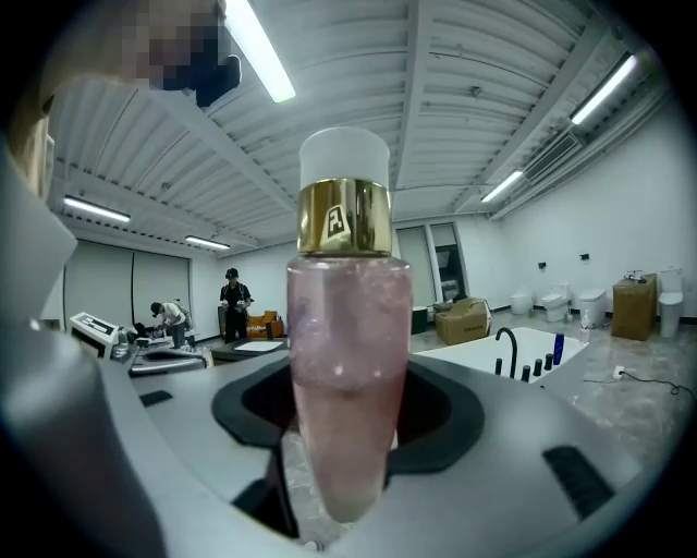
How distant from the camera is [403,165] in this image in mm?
1954

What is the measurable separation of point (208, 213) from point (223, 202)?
21.88 inches

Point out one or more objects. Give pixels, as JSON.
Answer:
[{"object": "bottle", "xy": [345, 360]}]

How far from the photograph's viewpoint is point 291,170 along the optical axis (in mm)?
2041

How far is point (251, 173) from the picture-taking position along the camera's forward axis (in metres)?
1.704

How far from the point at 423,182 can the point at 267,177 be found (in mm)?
2634

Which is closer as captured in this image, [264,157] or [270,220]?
[264,157]

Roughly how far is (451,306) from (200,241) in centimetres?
553.7

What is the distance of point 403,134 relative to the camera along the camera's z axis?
1.492 m

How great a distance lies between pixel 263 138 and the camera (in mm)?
1395

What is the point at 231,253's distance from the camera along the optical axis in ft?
15.374

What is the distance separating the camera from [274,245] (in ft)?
15.211

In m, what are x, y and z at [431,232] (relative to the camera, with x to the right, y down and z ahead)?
(2.220, -1.078, 4.100)

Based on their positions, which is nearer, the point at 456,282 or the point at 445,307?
the point at 445,307

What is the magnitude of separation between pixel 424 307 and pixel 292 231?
3.854 meters

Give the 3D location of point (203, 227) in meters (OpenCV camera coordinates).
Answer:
(-3.047, -0.942, 2.673)

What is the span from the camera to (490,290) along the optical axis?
3519mm

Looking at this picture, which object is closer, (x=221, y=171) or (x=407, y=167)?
(x=221, y=171)
